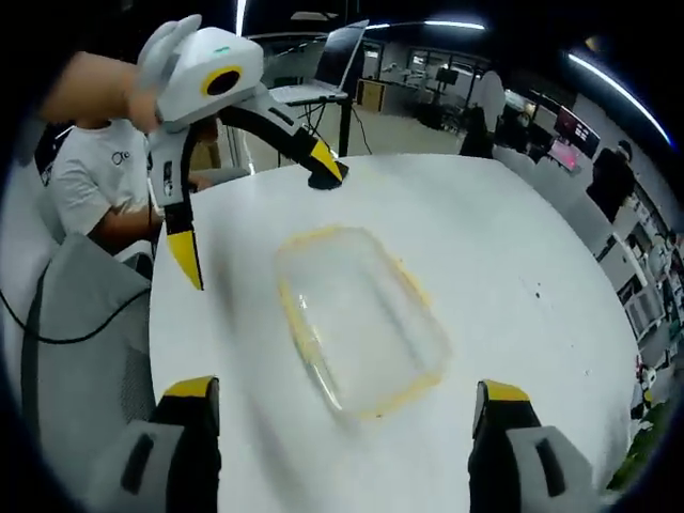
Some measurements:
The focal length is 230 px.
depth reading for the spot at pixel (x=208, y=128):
15.2 cm
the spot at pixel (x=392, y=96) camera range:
336.3 cm
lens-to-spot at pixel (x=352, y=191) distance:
41.2 cm
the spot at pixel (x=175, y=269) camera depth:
27.2 cm
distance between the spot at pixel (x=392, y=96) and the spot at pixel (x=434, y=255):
462.5 cm
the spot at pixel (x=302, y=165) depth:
19.9 cm
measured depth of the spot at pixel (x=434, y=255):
32.7 cm
